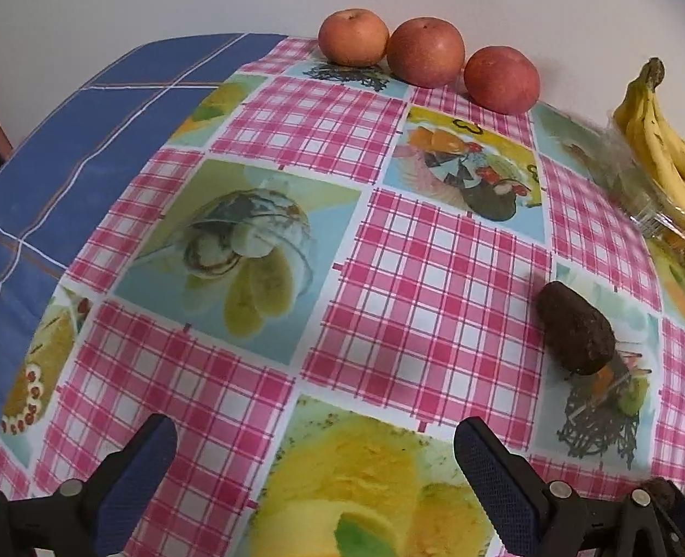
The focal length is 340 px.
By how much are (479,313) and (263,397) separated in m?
0.117

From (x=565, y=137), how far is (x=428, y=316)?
28.5 centimetres

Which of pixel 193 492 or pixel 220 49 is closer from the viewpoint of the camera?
pixel 193 492

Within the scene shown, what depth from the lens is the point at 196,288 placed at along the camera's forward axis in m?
0.165

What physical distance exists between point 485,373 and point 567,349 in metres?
0.048

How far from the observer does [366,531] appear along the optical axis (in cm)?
11.4

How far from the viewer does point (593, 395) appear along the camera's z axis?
0.148 m

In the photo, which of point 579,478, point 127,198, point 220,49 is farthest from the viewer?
point 220,49

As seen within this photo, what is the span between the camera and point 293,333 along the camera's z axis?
0.156 m

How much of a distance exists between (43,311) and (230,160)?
163 mm

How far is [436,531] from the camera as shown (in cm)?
11.4

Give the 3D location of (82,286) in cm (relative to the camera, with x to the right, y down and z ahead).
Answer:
(-15.9, 0.0, 16.1)

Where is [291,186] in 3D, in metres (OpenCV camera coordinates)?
(-0.030, -0.058, 0.201)

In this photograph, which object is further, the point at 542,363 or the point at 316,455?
the point at 542,363

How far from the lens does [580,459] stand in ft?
0.428

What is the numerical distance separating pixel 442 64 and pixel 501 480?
0.314 m

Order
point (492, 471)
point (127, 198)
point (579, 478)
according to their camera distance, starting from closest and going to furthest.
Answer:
point (492, 471)
point (579, 478)
point (127, 198)

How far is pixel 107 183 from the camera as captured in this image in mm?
205

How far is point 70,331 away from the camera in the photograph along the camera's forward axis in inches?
5.77

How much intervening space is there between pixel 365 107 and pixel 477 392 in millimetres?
222

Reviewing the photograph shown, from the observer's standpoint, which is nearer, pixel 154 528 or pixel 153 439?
pixel 153 439

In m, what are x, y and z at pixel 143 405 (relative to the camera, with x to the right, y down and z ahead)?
(-0.096, 0.059, 0.132)

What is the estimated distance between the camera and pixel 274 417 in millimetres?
136
